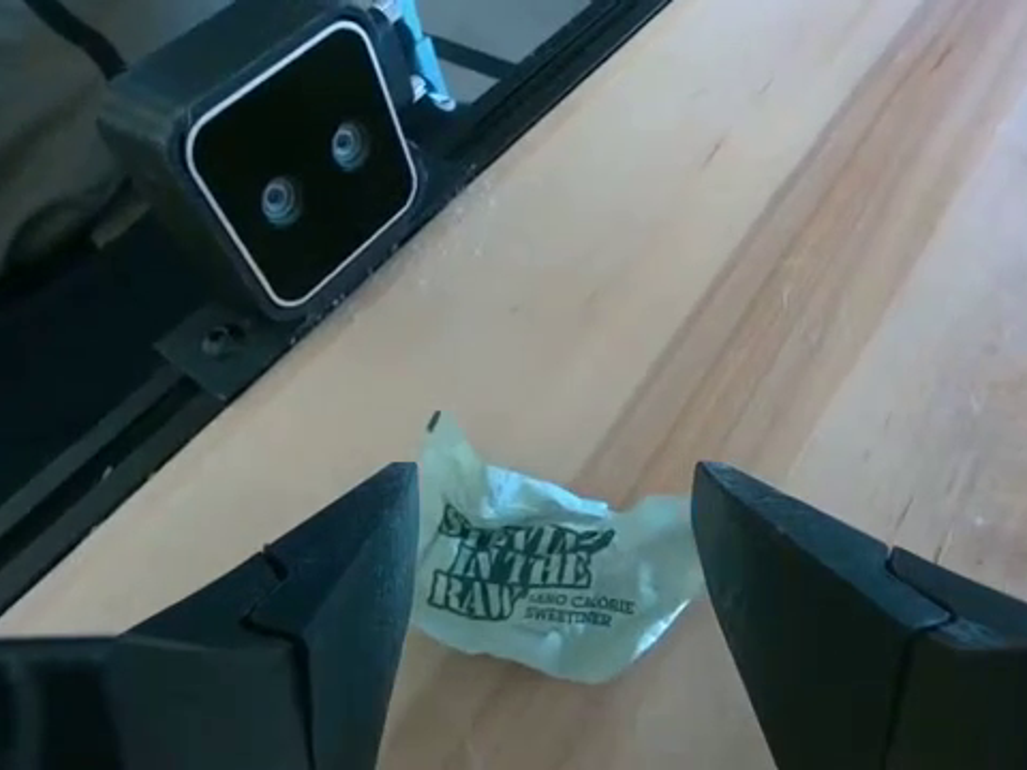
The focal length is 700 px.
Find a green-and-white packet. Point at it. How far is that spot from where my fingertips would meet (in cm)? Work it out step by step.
Where the fingertips would meet: at (572, 499), depth ≈ 10.9 cm
Green-and-white packet: at (542, 572), depth ≈ 11.1 cm
Forward = object depth − fingertip depth = 11.1 − 10.9 = 0.2 cm
Right of the fingertips ≈ -0.5 cm
Down from the fingertips ≈ 1.2 cm
Straight-line distance = √(forward² + right² + down²) = √(0.2² + (-0.5)² + 1.2²) = 1.3 cm
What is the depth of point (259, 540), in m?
0.12
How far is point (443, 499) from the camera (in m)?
0.12
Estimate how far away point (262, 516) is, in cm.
12.7
